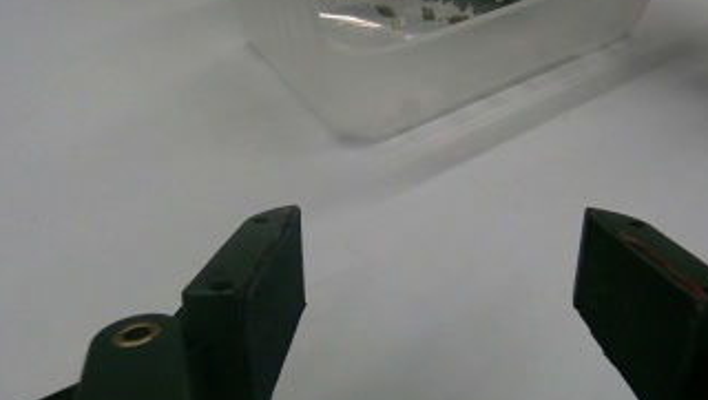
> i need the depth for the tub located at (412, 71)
20.2 cm
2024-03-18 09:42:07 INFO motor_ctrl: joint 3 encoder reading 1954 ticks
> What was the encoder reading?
1954 ticks
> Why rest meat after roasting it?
Resting helps the meat keep more of its juices when it's cut.
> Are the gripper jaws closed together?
No, they're apart.
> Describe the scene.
Two dark gripper jaws are held apart above a plain, pale surface. Beyond them is a translucent plastic container, partly out of frame, with something shiny and dark-patterned inside.
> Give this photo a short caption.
Open gripper facing a translucent tub
